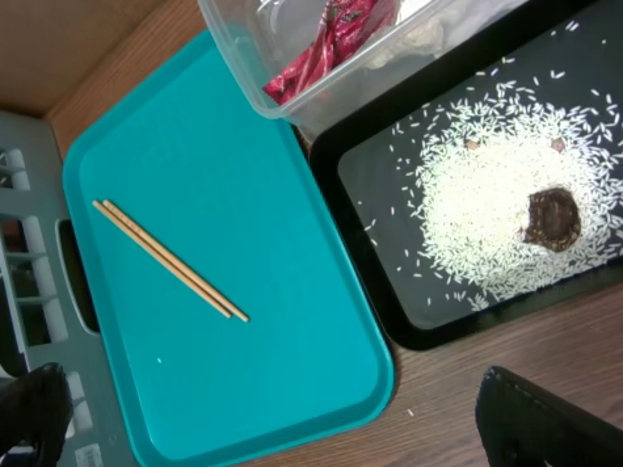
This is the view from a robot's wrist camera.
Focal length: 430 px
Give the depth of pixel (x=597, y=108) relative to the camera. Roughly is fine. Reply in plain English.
It's roughly 311 mm from the lens.
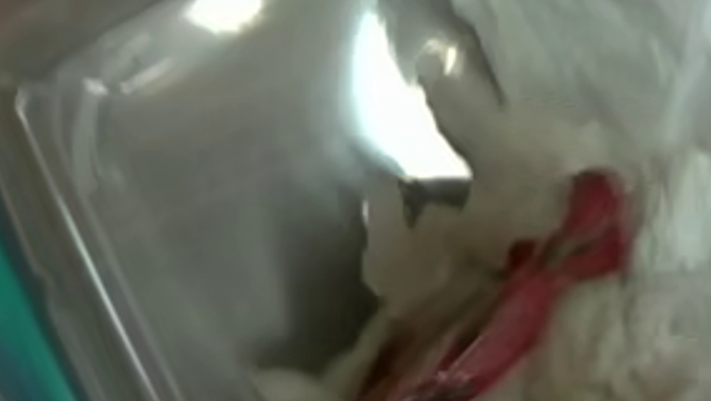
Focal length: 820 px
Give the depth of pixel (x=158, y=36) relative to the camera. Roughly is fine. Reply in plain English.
It's roughly 225 mm from the lens.
